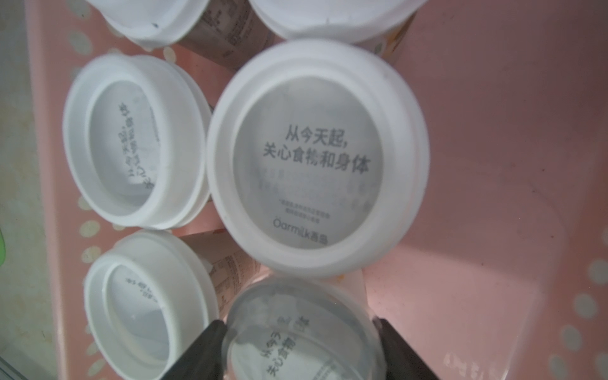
- additional distance the spot at x=534, y=212 beyond the spot at x=179, y=24: 3 cm
- the spot at x=334, y=226 z-depth: 6 cm
- the spot at x=78, y=57 depth: 9 cm
- the spot at x=456, y=224 camera distance: 12 cm
- camera-to-spot at x=142, y=315 distance: 10 cm
